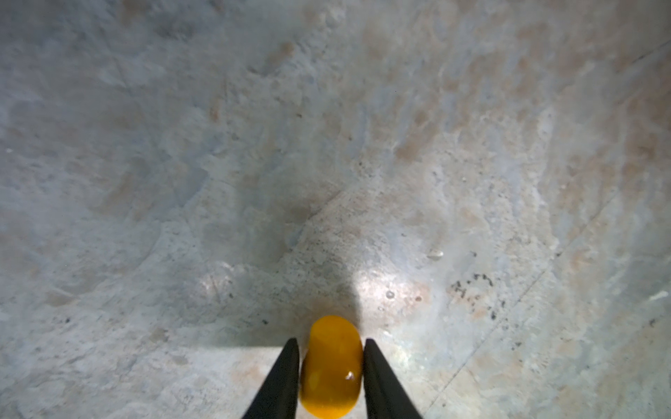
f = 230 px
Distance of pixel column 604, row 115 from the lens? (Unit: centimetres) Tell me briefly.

Pixel column 604, row 115 has a depth from the camera of 8.9 cm.

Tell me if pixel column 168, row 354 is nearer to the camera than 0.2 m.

Yes.

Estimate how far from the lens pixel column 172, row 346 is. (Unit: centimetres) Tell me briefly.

The distance between the lens and pixel column 172, row 346 is 9.3 cm.

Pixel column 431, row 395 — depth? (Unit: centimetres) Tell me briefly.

From where the picture was taken, pixel column 431, row 395 is about 12.1 cm away.

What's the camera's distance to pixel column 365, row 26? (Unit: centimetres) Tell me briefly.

Pixel column 365, row 26 appears at a camera distance of 7.1 cm.

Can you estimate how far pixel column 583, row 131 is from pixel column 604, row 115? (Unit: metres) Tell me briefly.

The distance of pixel column 604, row 115 from pixel column 583, row 131 is about 0.009 m.

